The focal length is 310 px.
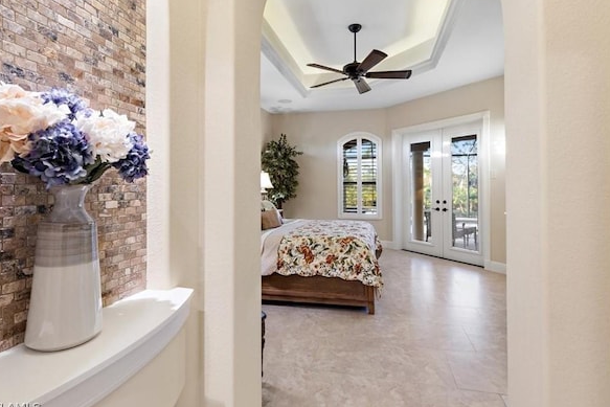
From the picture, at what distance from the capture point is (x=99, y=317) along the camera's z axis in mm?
889

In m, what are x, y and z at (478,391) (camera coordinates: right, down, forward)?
(1.12, 1.22, 2.05)

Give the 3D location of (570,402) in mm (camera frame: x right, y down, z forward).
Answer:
(950, 710, 1135)

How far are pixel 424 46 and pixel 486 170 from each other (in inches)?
86.7

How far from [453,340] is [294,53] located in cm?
429

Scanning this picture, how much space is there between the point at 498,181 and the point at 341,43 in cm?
321

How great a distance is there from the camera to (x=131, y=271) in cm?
120

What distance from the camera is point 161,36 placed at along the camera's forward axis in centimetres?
122

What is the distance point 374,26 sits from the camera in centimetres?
393

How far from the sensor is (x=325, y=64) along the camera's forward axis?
16.7 ft

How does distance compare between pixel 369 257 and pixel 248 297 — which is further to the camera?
pixel 369 257

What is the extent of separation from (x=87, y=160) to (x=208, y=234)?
625 mm

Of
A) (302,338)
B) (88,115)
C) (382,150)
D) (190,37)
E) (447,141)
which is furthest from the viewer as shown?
(382,150)

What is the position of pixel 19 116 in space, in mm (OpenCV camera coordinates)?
(-625, -191, 676)

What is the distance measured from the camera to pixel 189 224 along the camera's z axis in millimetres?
1324

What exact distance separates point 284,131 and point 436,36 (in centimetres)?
400

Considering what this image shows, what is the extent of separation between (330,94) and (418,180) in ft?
8.12

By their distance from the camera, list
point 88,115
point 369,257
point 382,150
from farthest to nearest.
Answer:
point 382,150 → point 369,257 → point 88,115

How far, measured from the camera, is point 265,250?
11.5 ft

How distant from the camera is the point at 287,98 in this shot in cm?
584

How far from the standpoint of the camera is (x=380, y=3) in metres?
3.44

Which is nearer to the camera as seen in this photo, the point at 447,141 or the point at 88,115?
the point at 88,115
